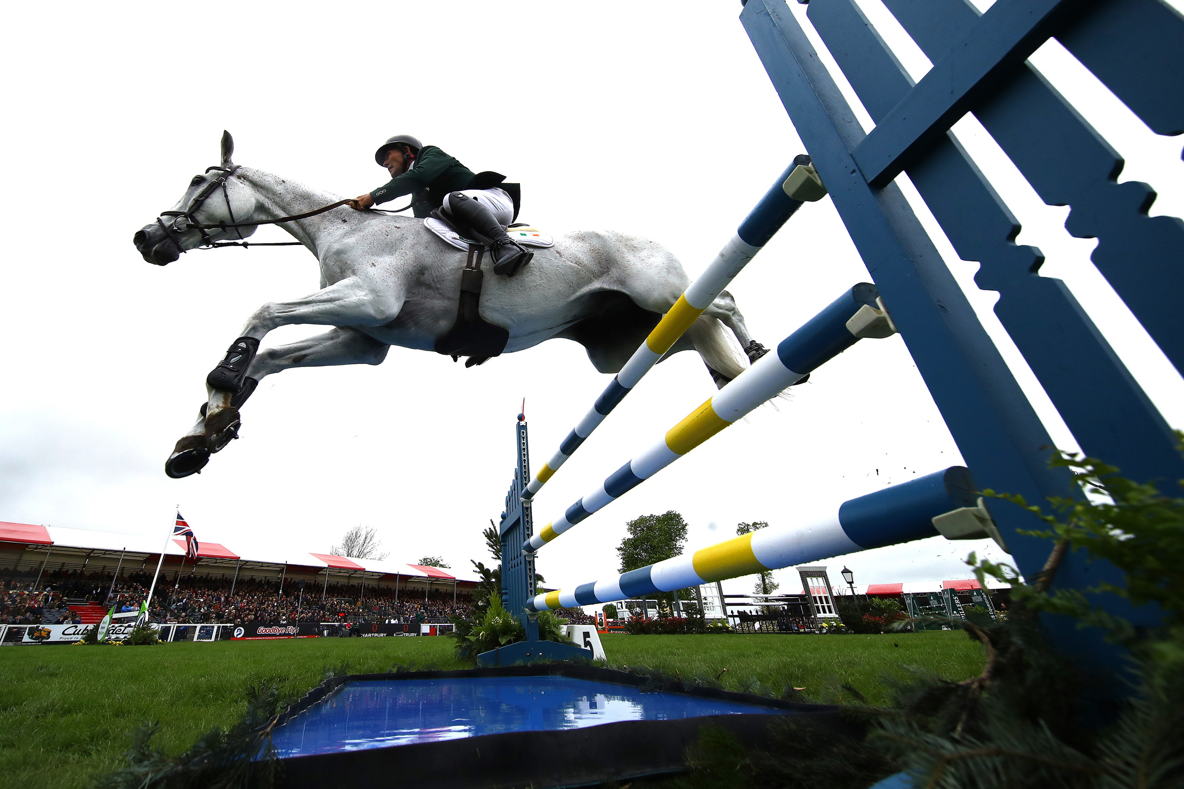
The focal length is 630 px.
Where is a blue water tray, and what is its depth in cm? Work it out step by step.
Pixel: (478, 709)
Opposite edges: (276, 730), (787, 712)
Size in pixels = √((787 − 276)² + (730 − 712)²) = 511 px
Real size ≈ 205.3 cm
Distance = focal length × real size / size in pixels = 630 × 205.3 / 511 = 253.1 cm
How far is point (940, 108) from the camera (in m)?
1.51
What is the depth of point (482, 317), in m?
3.09
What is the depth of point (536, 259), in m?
3.17
